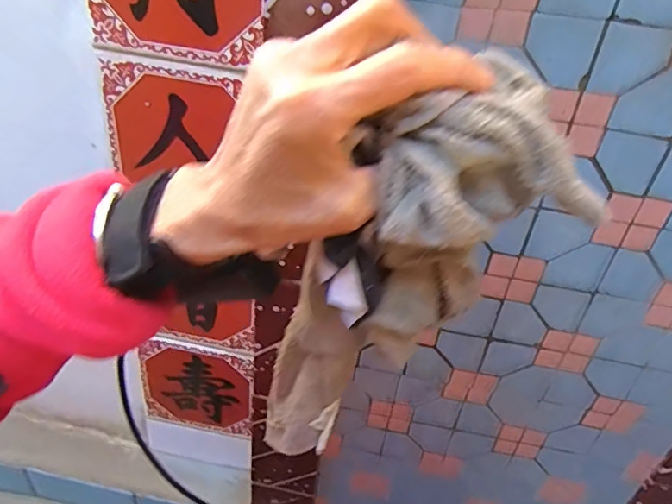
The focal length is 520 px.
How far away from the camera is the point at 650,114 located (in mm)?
305

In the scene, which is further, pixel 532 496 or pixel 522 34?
pixel 532 496

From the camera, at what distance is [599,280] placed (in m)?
0.374

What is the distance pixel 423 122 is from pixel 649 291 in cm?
26.4

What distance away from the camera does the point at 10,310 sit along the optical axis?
0.238 meters

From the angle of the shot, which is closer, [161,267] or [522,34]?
[161,267]

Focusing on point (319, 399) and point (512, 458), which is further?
point (512, 458)

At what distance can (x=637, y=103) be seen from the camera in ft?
0.995

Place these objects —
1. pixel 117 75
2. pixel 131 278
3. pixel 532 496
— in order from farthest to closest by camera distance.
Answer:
pixel 532 496 → pixel 117 75 → pixel 131 278

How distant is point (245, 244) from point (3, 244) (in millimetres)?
116

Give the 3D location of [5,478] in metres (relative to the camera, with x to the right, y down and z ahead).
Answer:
(-0.407, 0.279, 0.637)

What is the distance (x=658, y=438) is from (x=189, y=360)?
46.7 cm

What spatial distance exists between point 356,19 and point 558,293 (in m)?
0.274

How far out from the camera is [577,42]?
29.2 cm

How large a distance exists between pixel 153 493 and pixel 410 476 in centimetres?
32.8

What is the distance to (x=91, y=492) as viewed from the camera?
64.7cm

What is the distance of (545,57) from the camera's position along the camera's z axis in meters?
0.299

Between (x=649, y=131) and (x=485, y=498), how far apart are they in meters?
0.407

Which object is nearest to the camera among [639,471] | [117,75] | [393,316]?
[393,316]

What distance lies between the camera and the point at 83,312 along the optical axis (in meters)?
0.230

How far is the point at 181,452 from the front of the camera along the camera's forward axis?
0.674 metres

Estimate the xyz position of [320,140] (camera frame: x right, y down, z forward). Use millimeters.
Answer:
(-6, -42, 194)

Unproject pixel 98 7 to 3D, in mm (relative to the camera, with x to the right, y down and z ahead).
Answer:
(-175, -181, 383)
